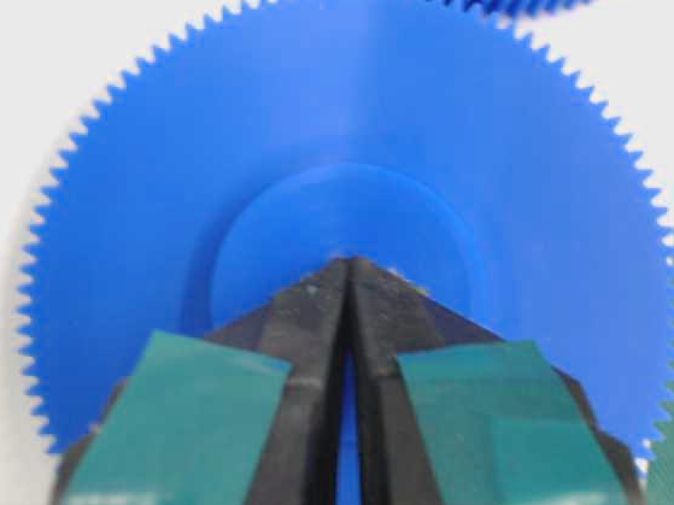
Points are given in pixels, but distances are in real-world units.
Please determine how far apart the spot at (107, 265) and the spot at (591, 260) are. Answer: 105 millimetres.
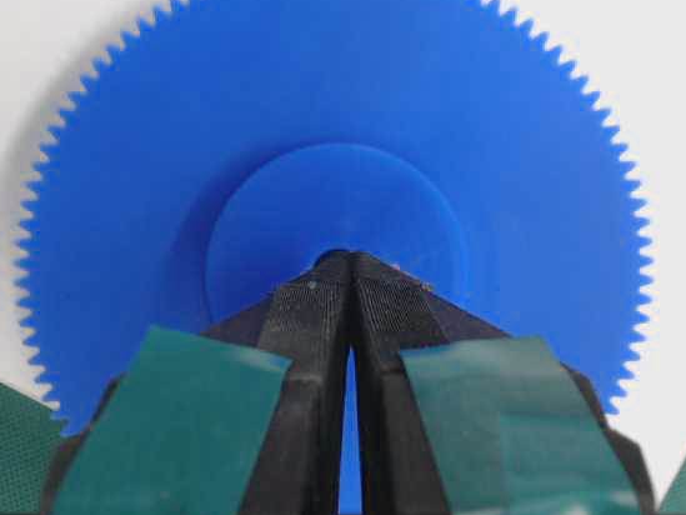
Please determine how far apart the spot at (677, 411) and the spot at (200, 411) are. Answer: 175 millimetres.
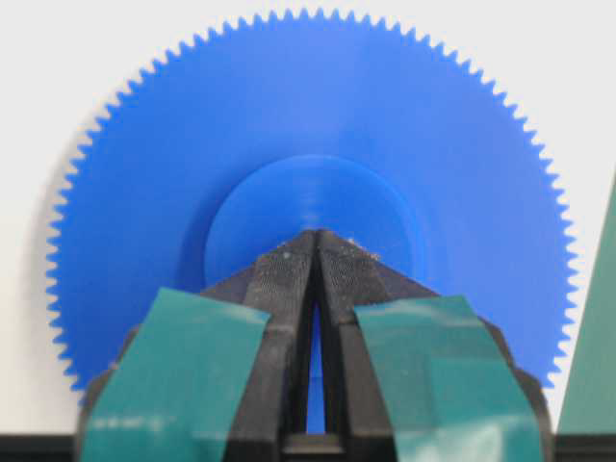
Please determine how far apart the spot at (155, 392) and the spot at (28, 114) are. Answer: 127 millimetres.
